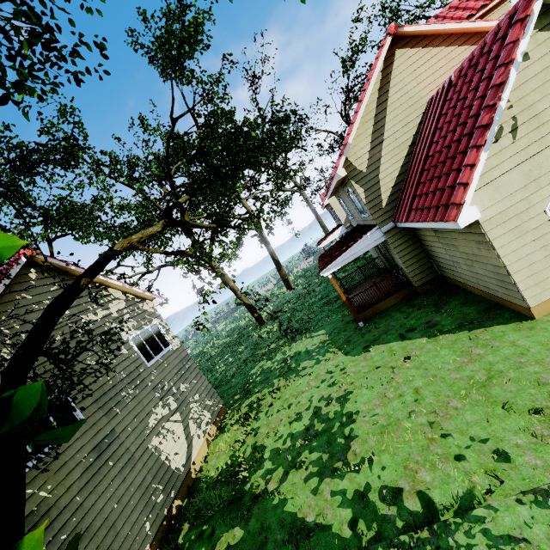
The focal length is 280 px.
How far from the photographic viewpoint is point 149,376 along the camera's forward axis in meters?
10.6

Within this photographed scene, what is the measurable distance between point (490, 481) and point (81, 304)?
11.9 metres

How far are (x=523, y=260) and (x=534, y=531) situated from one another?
5.48m

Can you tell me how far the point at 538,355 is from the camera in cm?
600

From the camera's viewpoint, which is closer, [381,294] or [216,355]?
[381,294]

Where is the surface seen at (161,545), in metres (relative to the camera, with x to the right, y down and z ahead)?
(-3.20, 7.60, 7.73)

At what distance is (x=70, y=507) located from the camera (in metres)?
6.53

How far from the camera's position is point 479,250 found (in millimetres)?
7477

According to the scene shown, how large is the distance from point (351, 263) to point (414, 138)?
15.9m

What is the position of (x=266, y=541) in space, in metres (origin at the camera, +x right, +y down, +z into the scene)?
(-0.18, 5.76, 5.94)

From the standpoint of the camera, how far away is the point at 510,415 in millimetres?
5254

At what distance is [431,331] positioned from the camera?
9.15m

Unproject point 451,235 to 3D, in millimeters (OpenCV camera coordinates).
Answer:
(5449, -1233, 8484)

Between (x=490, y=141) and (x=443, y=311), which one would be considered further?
(x=443, y=311)

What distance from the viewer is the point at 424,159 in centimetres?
947

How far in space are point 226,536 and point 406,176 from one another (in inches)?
508

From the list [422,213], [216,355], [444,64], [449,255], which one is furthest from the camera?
[216,355]

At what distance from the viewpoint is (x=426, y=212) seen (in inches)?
323

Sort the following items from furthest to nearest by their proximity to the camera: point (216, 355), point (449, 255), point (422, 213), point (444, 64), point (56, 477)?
point (216, 355) → point (444, 64) → point (449, 255) → point (422, 213) → point (56, 477)

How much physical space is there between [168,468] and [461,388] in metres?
9.20

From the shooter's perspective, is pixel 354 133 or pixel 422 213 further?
pixel 354 133

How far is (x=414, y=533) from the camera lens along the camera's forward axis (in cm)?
447

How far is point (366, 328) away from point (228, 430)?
732 centimetres
